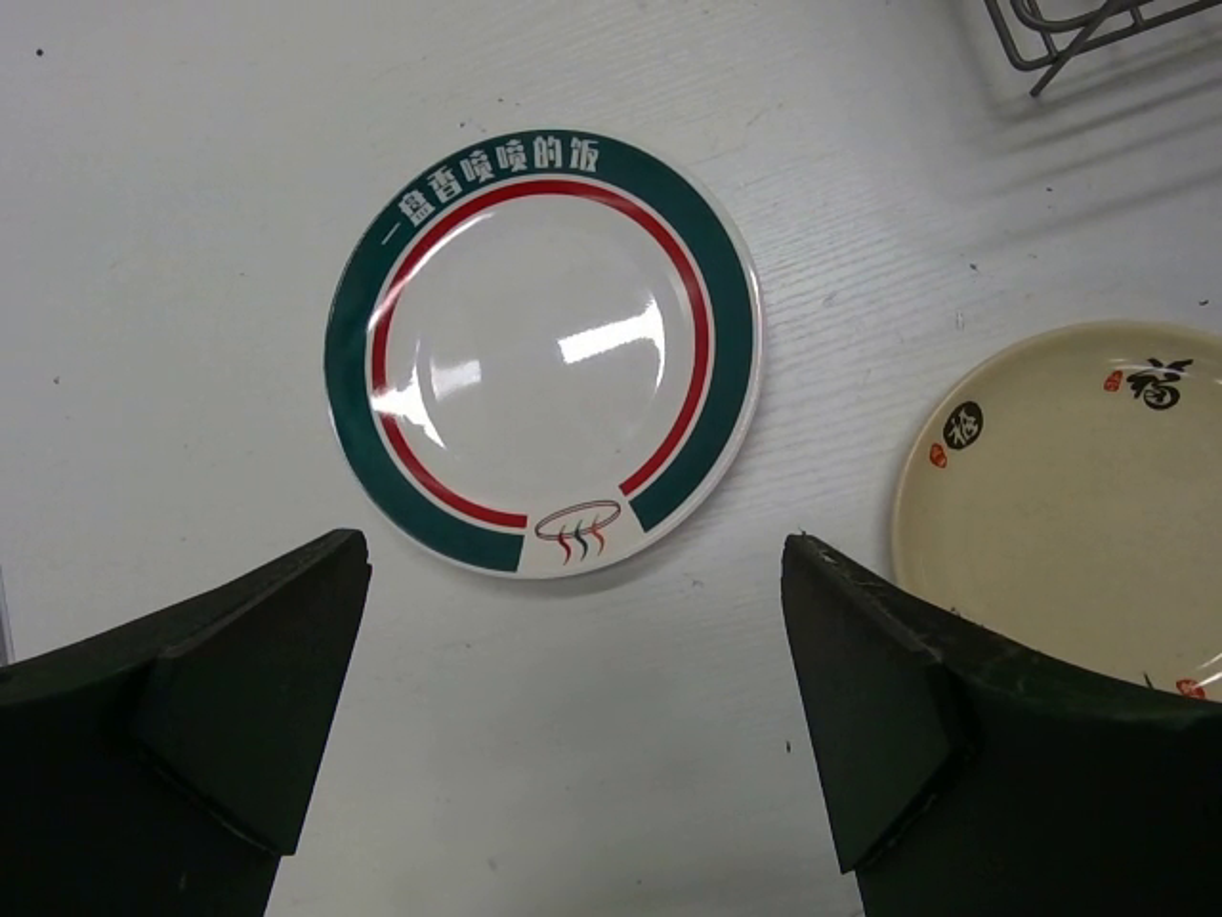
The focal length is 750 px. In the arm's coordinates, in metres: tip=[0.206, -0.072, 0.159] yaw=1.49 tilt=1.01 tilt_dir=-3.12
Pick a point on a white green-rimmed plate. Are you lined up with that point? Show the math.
White green-rimmed plate: pixel (545, 329)
Going straight down, the gripper lands at: (643, 552)
Gap right in the picture ≈ -0.041 m
Gap up in the picture ≈ 0.091 m
Picture right, in the arm's axes = (cos(yaw), sin(yaw)) = (cos(1.49), sin(1.49)) = (0.081, 0.997)
Picture up, in the arm's axes = (-sin(yaw), cos(yaw)) = (-0.997, 0.081)
Move = gap right × picture right + gap up × picture up = -0.041 × (0.081, 0.997) + 0.091 × (-0.997, 0.081) = (-0.094, -0.034) m
Target = tip + move = (0.206, -0.072) + (-0.094, -0.034) = (0.112, -0.106) m
Distance to move = √((-0.094)² + (-0.034)²) = 0.100 m
Lined up (within 0.02 m)? 0.100 ≥ 0.02, so no
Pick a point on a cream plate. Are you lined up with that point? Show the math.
Cream plate: pixel (1058, 520)
Going straight down, the gripper lands at: (643, 552)
Gap right in the picture ≈ 0.151 m
Gap up in the picture ≈ 0.011 m
Picture right, in the arm's axes = (cos(yaw), sin(yaw)) = (cos(1.49), sin(1.49)) = (0.081, 0.997)
Picture up, in the arm's axes = (-sin(yaw), cos(yaw)) = (-0.997, 0.081)
Move = gap right × picture right + gap up × picture up = 0.151 × (0.081, 0.997) + 0.011 × (-0.997, 0.081) = (0.001, 0.151) m
Target = tip + move = (0.206, -0.072) + (0.001, 0.151) = (0.207, 0.079) m
Distance to move = √(0.001² + 0.151²) = 0.151 m
Lined up (within 0.02 m)? 0.151 ≥ 0.02, so no
